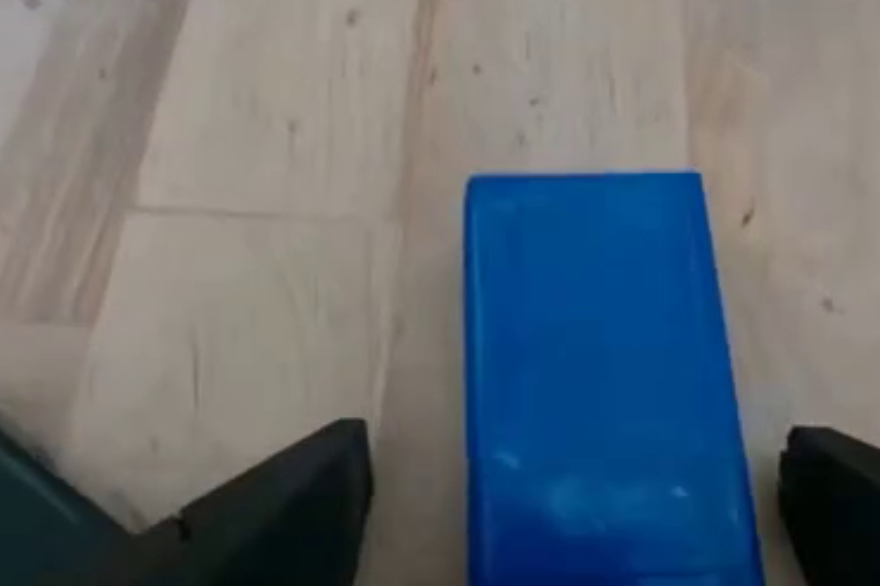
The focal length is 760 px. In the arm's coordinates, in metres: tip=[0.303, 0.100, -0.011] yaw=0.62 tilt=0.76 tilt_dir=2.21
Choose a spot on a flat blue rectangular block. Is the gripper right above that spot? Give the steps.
Flat blue rectangular block: at (608, 392)
Spot straight below the gripper: (568, 446)
Offset right in the image ≈ 0.004 m
Offset up in the image ≈ 0.003 m
Image right, in the arm's axes = (cos(yaw), sin(yaw)) = (cos(0.62), sin(0.62)) = (0.814, 0.581)
Image up, in the arm's axes = (-sin(yaw), cos(yaw)) = (-0.581, 0.814)
Move = offset right × image right + offset up × image up = 0.004 × (0.814, 0.581) + 0.003 × (-0.581, 0.814) = (0.002, 0.005) m
Target = tip + move = (0.303, 0.100) + (0.002, 0.005) = (0.305, 0.105) m
Distance to move = √(0.002² + 0.005²) = 0.005 m
Lined up (within 0.02 m)? 0.005 < 0.02, so yes
